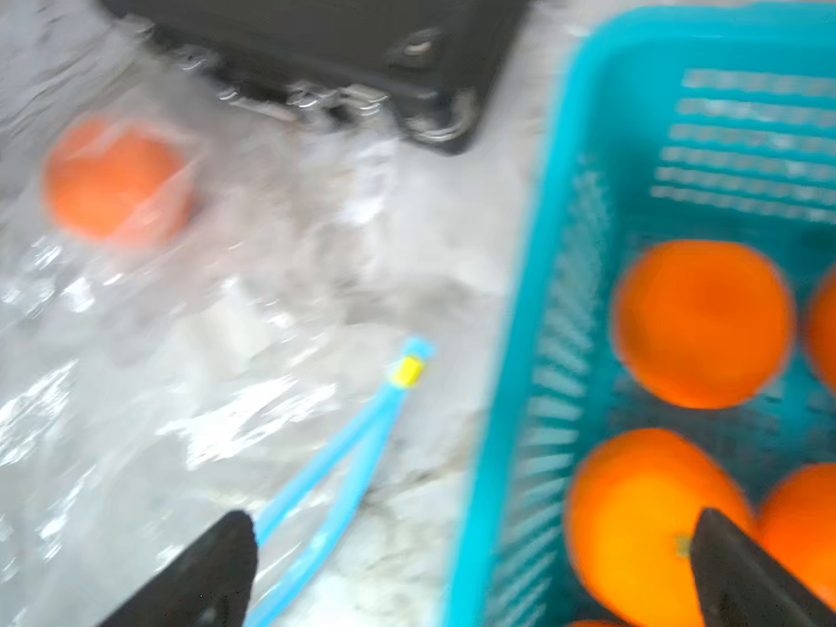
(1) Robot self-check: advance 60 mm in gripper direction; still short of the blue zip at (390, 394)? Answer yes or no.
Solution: Yes
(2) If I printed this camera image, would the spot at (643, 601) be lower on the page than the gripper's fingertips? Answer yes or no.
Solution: Yes
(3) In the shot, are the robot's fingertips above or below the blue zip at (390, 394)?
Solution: Below
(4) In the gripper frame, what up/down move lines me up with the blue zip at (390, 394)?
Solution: Down: 88 mm
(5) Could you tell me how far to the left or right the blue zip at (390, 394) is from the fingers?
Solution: Left: 51 mm
